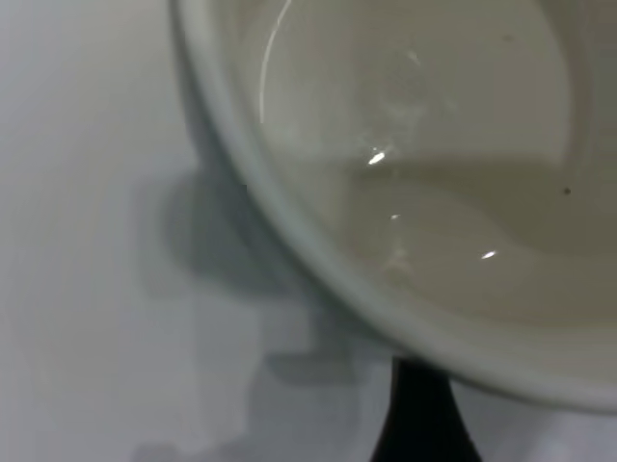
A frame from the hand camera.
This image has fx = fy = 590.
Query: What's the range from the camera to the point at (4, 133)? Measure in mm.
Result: 156 mm.
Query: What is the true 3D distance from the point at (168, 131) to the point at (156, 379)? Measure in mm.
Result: 67 mm.
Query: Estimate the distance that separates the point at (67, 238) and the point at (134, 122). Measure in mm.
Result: 35 mm.
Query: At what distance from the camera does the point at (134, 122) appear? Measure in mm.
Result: 158 mm.
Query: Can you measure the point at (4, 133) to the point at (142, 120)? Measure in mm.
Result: 36 mm.
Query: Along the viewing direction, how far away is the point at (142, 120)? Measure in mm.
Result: 158 mm.
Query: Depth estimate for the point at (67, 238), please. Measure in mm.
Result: 157 mm.
